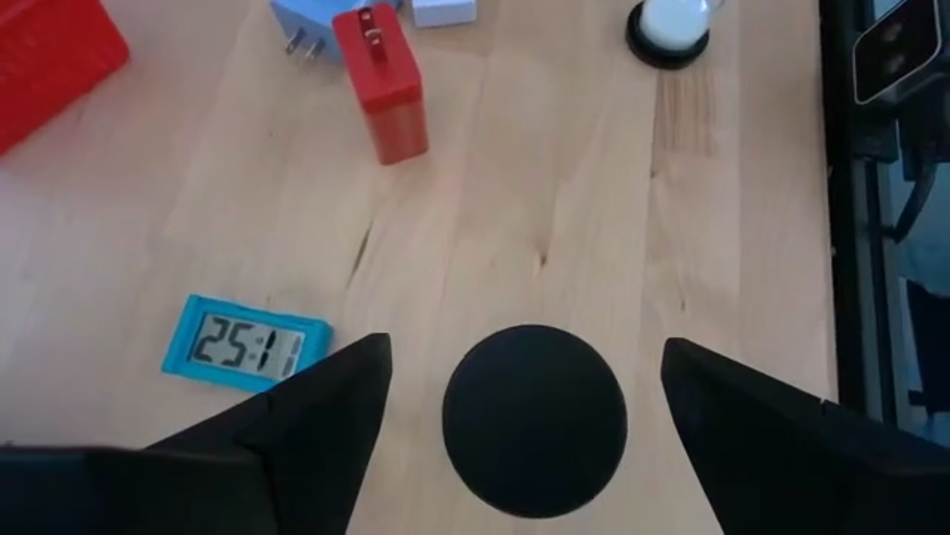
Operator: Suppose a hand passes sideways just in front of the lens, blocking the black round disc earlier than the teal digital clock. From which side, right or left, did it enter?
Robot: right
Operator: If each half of the frame held a separate inventory, which half's inventory, right or left, would be missing the hourglass?
Robot: left
Operator: When the hourglass is dragged toward the photo's centre, which side of it trails, right or left?
Robot: right
Operator: With a dark bar growing down from the image's top, would the black round disc stay uncovered longer than the hourglass?
Robot: yes
Operator: Pushing the teal digital clock rightward: does that bring it nearer the image centre?
Robot: yes
Operator: Would the red charger lead if the red charger and the black round disc got reeled in toward the camera together?
Robot: no
